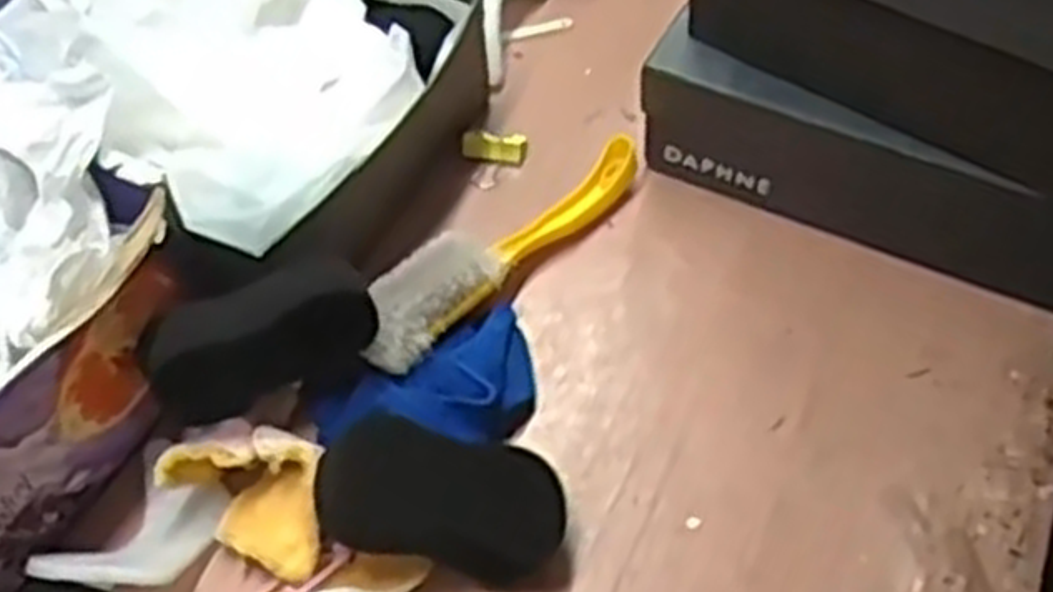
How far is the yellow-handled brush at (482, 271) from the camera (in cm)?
79.9
